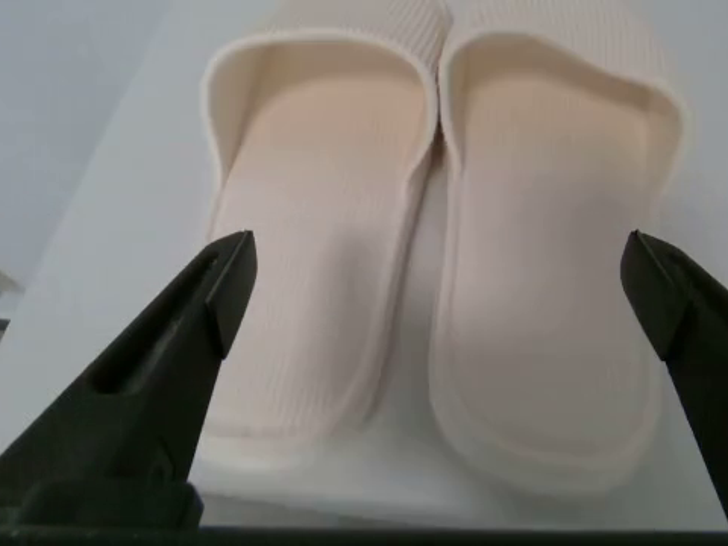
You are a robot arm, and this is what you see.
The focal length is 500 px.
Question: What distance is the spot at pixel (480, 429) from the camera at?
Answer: ~176 millimetres

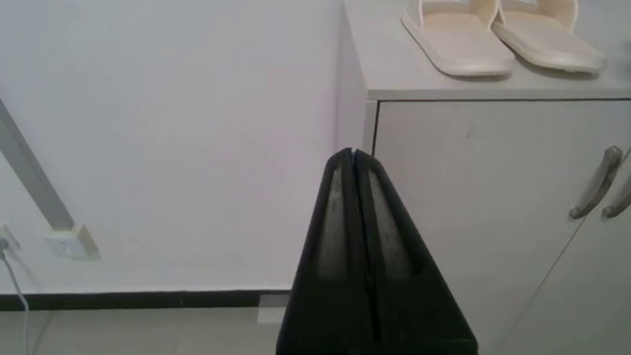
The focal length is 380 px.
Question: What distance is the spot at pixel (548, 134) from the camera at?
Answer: ~300 millimetres

